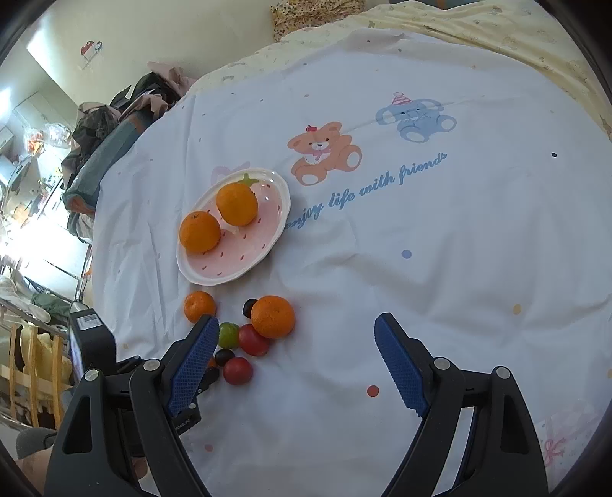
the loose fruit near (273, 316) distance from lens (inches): 9
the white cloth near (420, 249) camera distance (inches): 8
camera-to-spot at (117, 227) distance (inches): 17
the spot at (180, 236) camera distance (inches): 13
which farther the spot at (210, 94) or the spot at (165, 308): spot at (210, 94)
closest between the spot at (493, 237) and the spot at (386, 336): spot at (386, 336)
